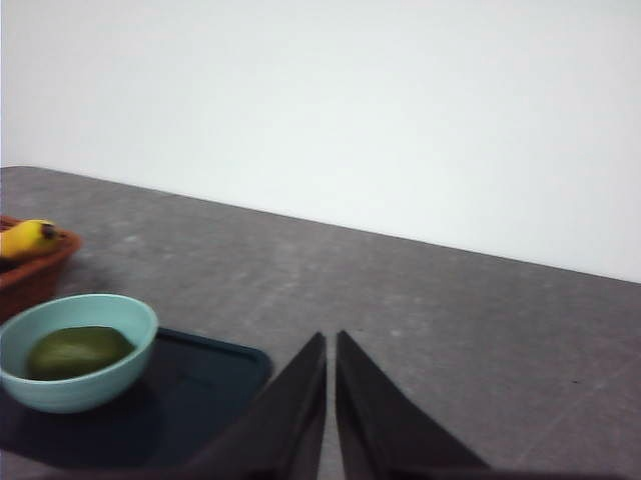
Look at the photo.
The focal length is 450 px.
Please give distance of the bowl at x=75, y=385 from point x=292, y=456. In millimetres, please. approximately 315 millimetres
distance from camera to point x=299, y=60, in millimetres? approximately 689 millimetres
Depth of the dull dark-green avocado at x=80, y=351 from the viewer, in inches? approximately 14.2 inches
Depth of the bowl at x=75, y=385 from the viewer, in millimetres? approximately 326 millimetres
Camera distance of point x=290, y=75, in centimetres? approximately 70.2 centimetres
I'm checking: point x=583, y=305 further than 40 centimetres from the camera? yes
